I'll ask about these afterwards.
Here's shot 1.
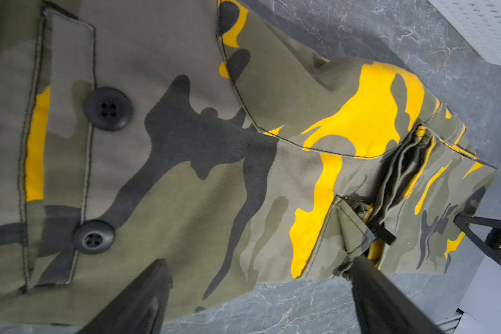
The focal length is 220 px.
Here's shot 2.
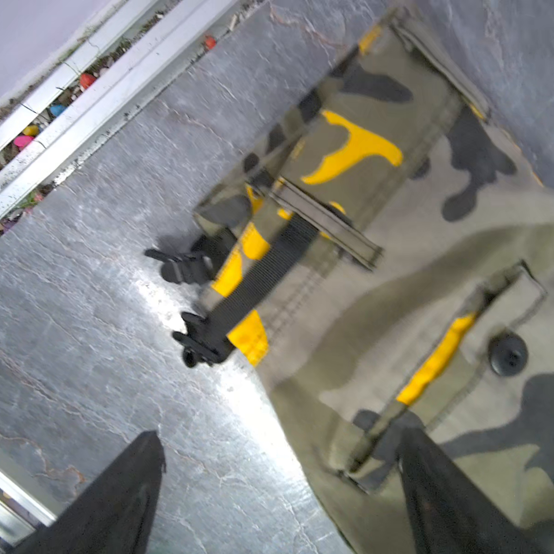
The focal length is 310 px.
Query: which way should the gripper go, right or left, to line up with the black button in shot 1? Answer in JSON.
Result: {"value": "left"}
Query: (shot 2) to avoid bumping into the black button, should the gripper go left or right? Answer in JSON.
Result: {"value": "left"}
